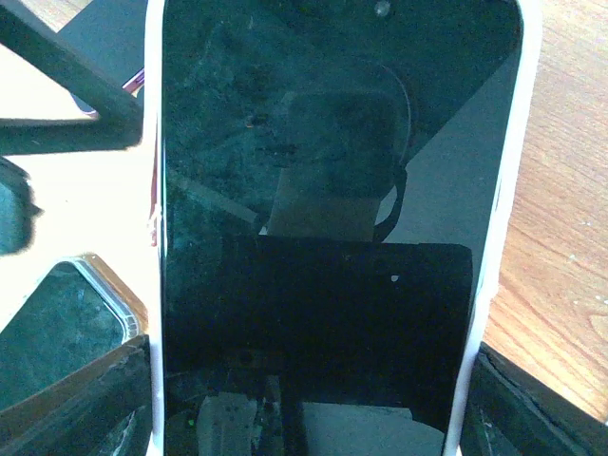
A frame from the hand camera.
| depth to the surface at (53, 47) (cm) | 11 |
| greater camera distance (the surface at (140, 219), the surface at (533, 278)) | surface at (140, 219) |
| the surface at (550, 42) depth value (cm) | 20 |
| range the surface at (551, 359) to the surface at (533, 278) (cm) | 4 |
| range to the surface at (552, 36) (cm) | 20 |
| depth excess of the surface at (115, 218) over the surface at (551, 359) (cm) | 6 |
